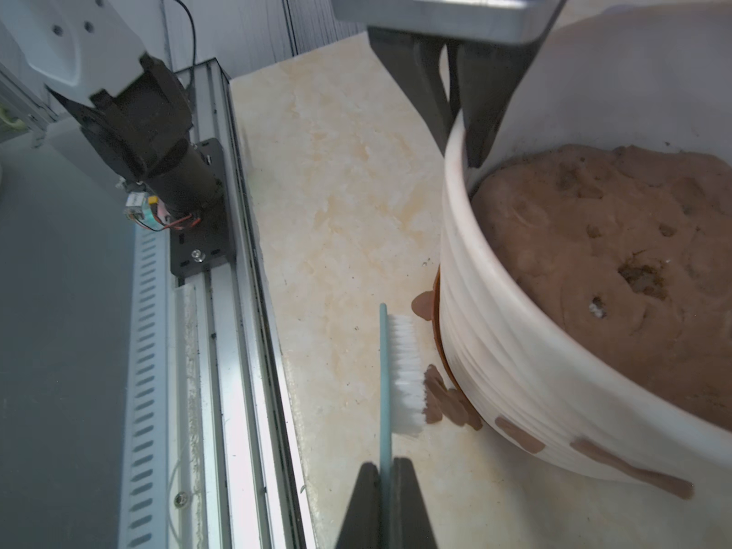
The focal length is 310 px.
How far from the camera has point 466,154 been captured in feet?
0.45

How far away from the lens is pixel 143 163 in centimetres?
29.9

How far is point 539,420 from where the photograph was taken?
0.11m

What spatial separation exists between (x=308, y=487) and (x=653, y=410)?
23.5 centimetres

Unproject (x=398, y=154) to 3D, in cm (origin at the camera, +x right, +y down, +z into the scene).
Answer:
(4.0, -13.4, 37.6)

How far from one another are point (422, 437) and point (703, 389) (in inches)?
6.53

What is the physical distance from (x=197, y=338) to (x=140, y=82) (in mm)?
217

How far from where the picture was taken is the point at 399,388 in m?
0.10

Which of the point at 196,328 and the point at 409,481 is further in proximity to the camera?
the point at 196,328

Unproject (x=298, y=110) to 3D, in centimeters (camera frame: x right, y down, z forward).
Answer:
(-9.6, -21.8, 45.5)

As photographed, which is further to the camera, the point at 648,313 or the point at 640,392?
the point at 648,313

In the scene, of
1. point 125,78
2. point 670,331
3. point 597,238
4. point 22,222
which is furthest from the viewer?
point 22,222

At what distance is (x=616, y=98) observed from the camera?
17.4 centimetres

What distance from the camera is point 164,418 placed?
279 mm

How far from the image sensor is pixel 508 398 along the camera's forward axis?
0.12 meters

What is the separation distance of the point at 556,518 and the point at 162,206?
484 mm

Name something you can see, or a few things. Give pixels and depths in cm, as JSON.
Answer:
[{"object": "pot", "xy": [490, 334], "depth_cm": 10.5}, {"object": "thin teal brush", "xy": [406, 371], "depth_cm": 10.8}]

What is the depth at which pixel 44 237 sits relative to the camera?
419mm
